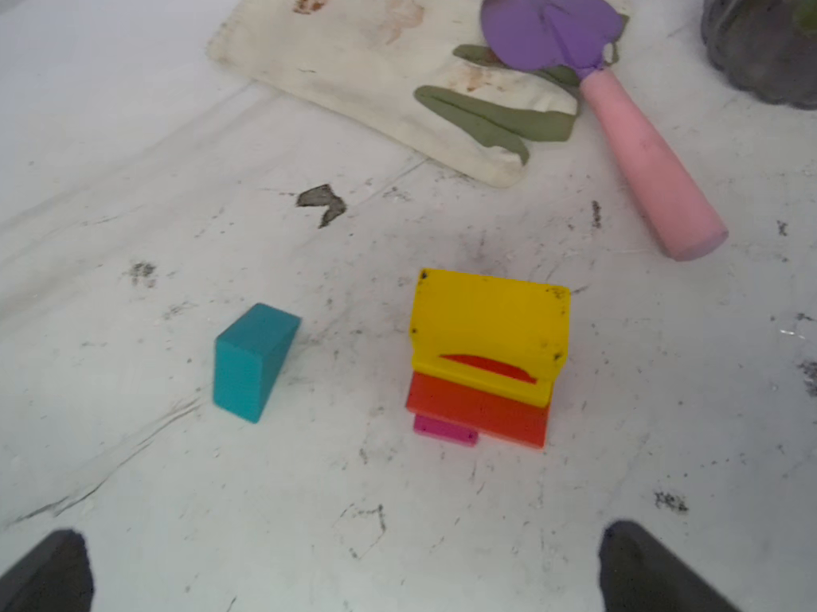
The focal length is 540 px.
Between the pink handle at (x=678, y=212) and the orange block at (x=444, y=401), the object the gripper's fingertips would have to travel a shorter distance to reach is the orange block.
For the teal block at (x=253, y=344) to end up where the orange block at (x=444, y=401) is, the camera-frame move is 9.1 cm to the right, 1.7 cm down and 3.8 cm back.
